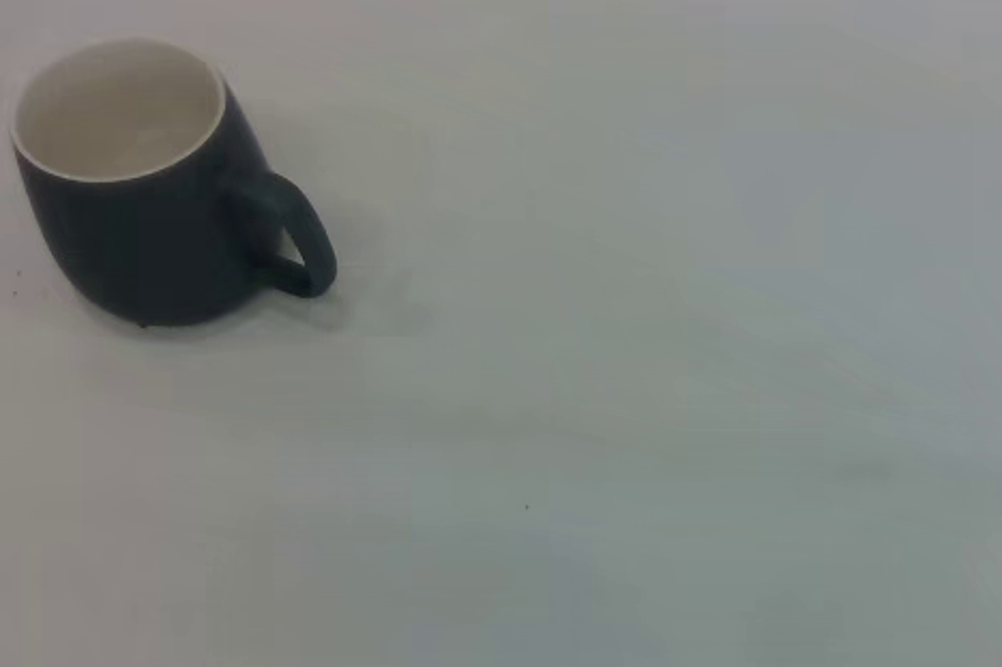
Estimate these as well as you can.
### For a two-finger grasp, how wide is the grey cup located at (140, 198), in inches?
About 3.8 inches.

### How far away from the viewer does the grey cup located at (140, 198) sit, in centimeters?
It's roughly 49.2 centimeters from the lens.

